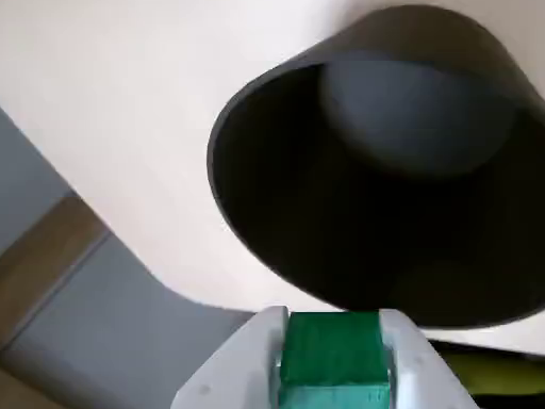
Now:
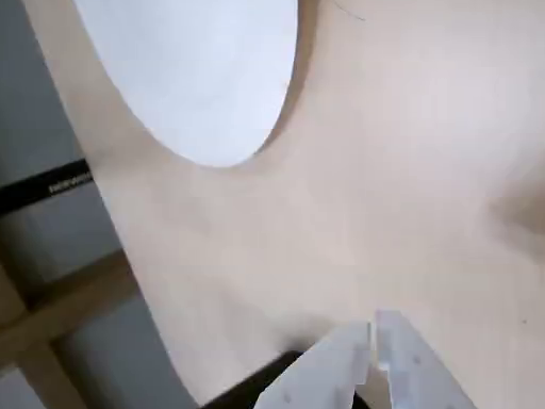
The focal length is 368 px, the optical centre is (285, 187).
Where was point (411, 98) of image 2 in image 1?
out of view
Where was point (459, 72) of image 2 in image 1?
out of view
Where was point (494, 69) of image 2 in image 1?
out of view
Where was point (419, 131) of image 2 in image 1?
out of view
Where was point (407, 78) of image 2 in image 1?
out of view
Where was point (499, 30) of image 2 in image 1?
out of view
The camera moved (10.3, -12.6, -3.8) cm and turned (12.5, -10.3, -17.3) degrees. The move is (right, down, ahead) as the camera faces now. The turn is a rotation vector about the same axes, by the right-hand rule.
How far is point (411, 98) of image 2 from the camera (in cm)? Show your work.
In image 1: out of view, so can't triangulate
Depth ≈ 11.9 cm
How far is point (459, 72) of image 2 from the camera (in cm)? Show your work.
In image 1: out of view, so can't triangulate
Depth ≈ 10.7 cm
